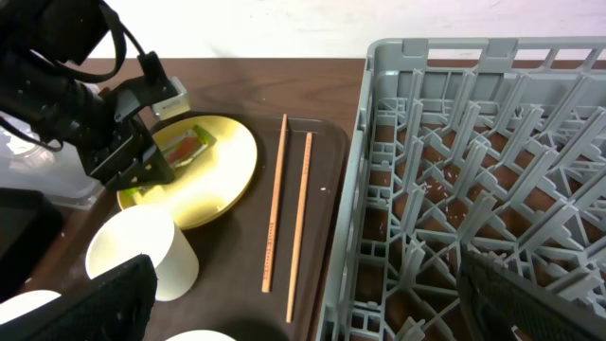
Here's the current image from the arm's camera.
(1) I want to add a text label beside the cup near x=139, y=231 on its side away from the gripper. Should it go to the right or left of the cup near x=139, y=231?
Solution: left
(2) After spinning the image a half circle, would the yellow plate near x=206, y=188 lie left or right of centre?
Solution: right
